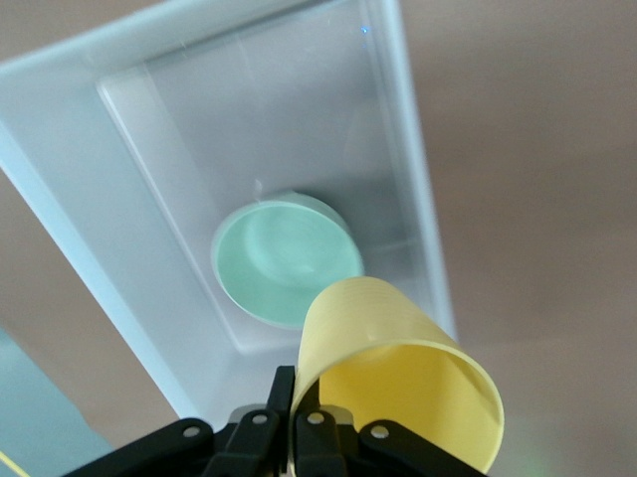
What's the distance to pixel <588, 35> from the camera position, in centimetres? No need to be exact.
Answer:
24
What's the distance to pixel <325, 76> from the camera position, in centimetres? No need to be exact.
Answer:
27
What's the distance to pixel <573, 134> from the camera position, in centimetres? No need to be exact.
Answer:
27
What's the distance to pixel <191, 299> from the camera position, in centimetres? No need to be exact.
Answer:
38
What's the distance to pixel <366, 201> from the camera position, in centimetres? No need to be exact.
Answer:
32
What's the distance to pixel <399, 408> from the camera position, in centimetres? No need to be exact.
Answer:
20
